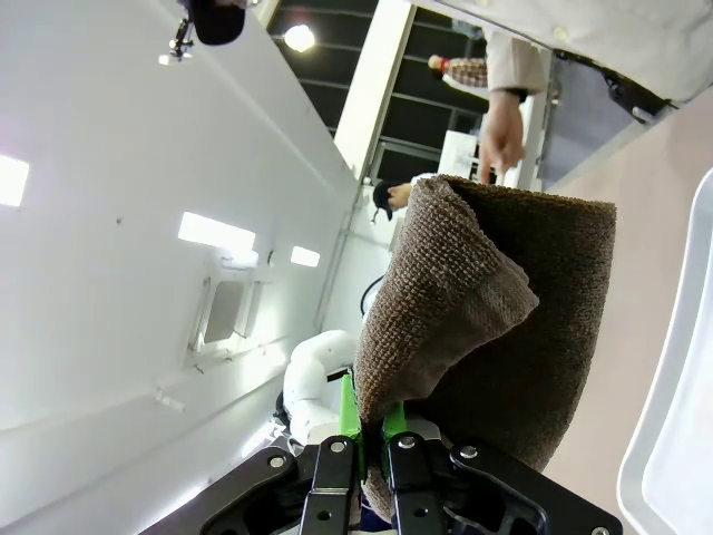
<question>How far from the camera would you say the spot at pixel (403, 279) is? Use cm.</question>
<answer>Approximately 11.3 centimetres</answer>
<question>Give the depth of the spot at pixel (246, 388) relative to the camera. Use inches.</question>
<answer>Approximately 149.5 inches</answer>
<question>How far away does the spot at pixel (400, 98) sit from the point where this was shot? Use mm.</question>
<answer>Approximately 5436 millimetres</answer>
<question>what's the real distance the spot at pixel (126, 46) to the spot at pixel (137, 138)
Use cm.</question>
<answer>Approximately 47.8 centimetres</answer>
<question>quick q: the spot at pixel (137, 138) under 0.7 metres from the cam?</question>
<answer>Nope</answer>
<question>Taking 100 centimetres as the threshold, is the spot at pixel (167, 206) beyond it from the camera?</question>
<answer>Yep</answer>
